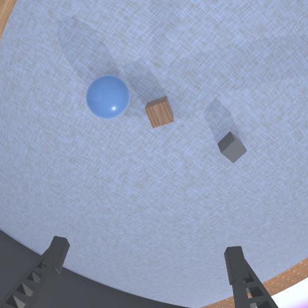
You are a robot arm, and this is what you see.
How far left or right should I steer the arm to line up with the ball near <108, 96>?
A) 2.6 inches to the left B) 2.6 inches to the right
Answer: A
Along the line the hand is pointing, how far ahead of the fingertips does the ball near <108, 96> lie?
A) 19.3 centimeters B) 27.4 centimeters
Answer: A
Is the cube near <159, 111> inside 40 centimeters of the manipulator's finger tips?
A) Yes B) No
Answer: A
